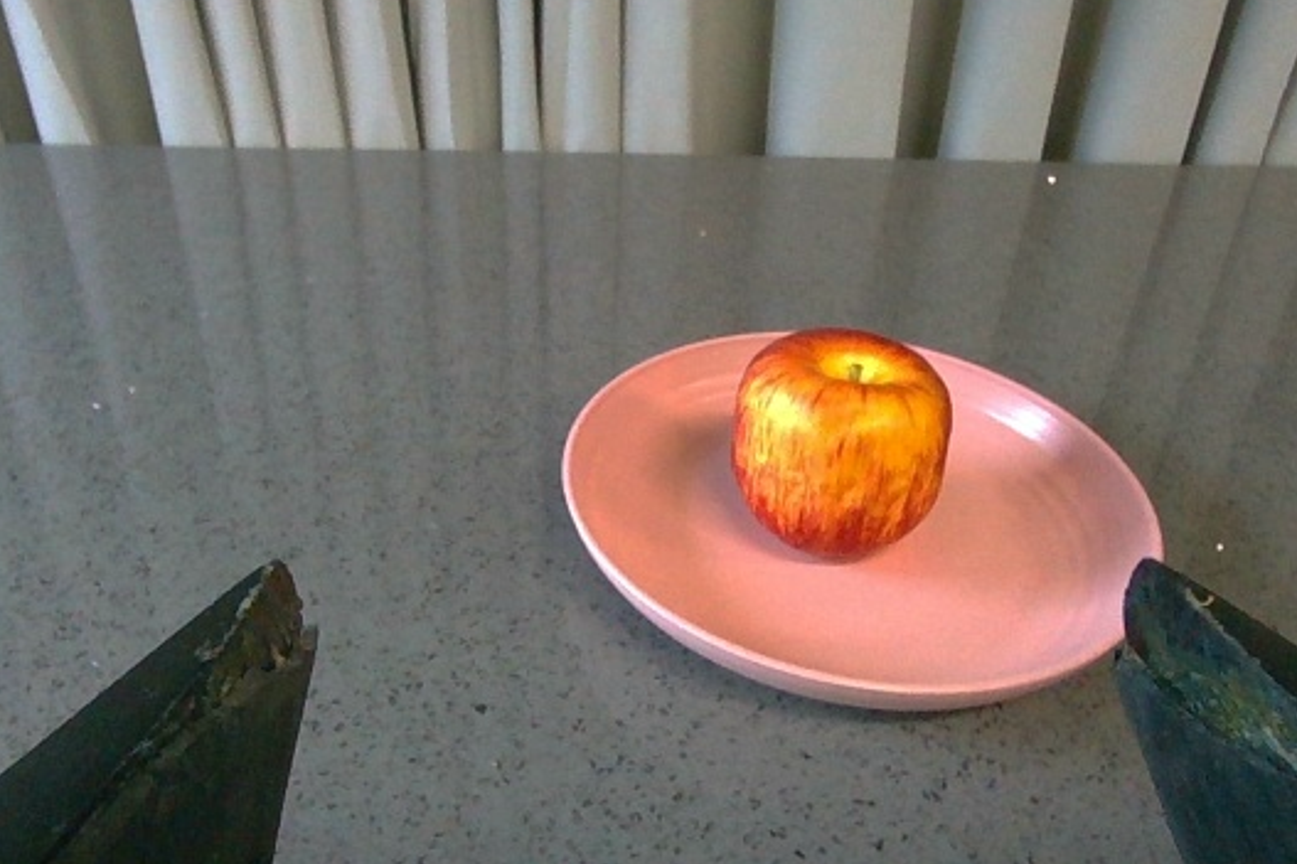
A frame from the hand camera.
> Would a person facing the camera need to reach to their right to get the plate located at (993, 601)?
No.
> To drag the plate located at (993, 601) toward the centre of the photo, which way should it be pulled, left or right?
Left.
